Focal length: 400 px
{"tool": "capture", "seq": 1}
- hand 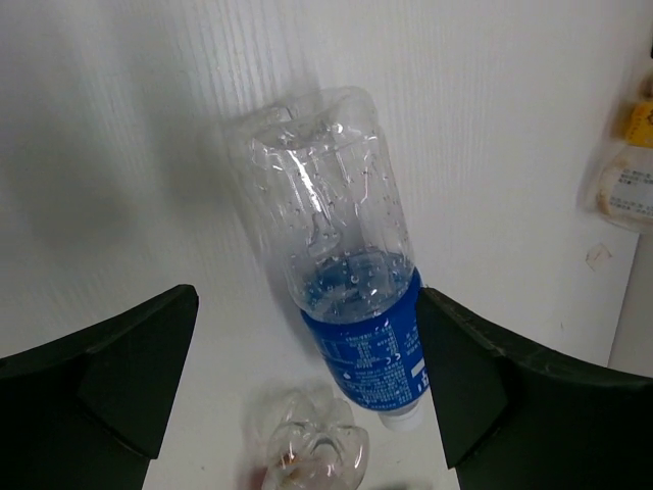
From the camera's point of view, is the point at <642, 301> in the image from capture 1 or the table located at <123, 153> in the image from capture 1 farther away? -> point at <642, 301> in the image from capture 1
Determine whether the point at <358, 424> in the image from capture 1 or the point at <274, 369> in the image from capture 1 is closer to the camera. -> point at <274, 369> in the image from capture 1
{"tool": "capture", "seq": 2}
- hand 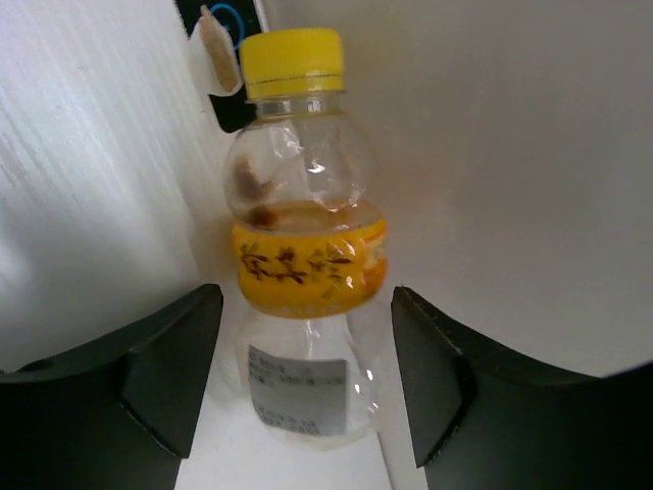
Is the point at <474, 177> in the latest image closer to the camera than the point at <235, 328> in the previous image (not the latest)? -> yep
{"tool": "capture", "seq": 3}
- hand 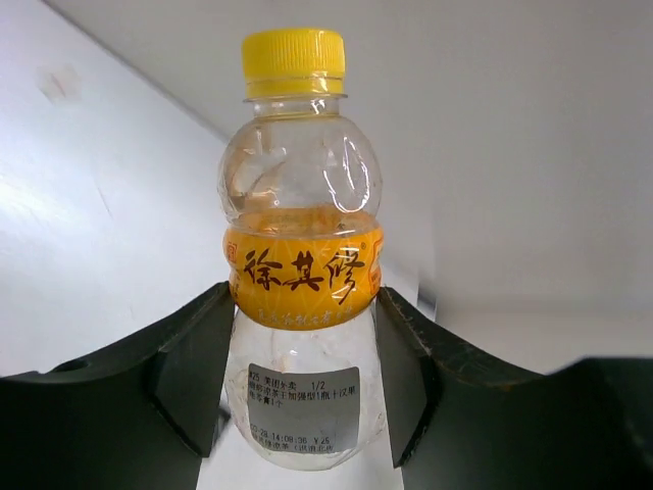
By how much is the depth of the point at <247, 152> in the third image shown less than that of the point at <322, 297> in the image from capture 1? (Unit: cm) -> 7.7
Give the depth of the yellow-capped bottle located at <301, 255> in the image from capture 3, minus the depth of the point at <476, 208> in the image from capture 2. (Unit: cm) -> -6.5
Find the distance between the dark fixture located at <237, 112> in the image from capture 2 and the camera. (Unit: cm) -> 14.6
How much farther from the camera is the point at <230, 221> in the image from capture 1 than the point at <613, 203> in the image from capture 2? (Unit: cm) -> 5.3
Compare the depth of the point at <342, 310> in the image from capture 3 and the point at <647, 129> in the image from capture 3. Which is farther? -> point at <647, 129> in the image from capture 3
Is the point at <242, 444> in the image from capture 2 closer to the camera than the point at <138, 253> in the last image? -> yep
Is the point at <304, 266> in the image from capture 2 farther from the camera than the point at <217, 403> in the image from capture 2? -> nope
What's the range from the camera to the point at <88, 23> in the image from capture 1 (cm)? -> 14.8
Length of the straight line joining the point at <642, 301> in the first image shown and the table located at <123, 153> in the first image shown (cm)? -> 45.5
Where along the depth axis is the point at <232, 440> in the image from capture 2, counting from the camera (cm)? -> 16.9
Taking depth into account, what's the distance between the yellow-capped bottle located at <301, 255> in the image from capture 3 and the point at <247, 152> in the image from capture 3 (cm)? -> 3.6
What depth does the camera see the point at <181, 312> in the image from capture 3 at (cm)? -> 11.2
